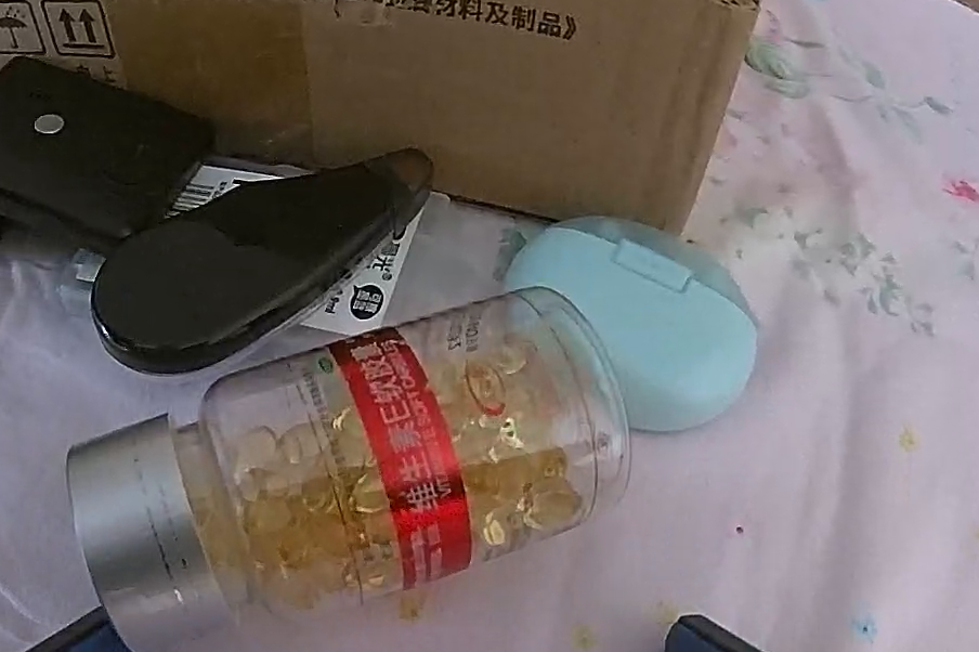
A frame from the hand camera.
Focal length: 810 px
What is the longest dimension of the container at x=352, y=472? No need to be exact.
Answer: 3 in
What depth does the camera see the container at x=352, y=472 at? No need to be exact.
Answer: 5 in
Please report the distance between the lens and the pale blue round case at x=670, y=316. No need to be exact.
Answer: 6 in
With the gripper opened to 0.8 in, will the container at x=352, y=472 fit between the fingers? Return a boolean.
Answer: false
